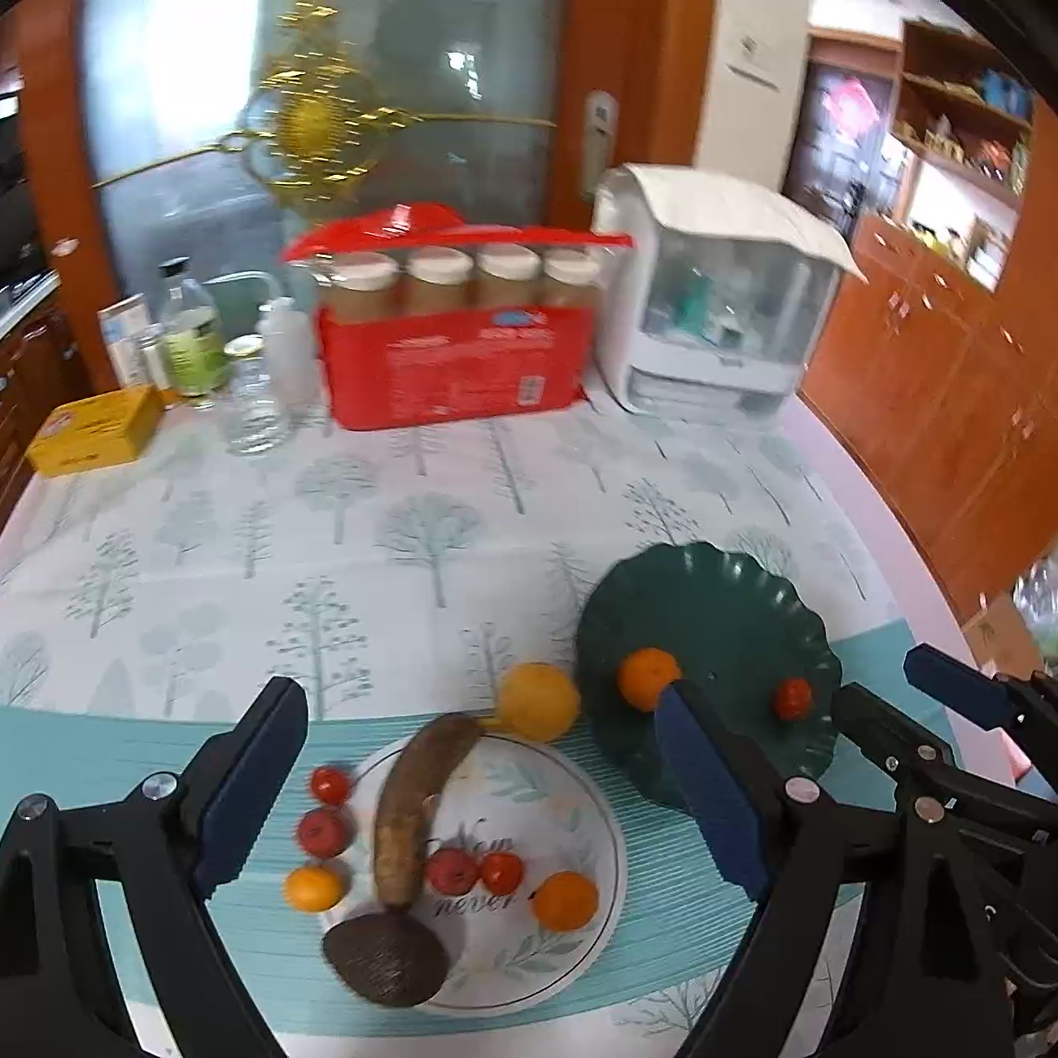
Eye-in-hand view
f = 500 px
### If the mandarin @ (x=648, y=676) were pulled directly toward the avocado, would it move to the left or right in the image?
left

### A rangefinder aimed at the avocado accidentally measured the yellow orange @ (x=538, y=701) instead. Is the resulting reading for the avocado too low or too high?
too high

### If the arm must stay on the far side of the mandarin @ (x=648, y=676) from the avocado, which side of the mandarin @ (x=648, y=676) should it be on, right or left?
right

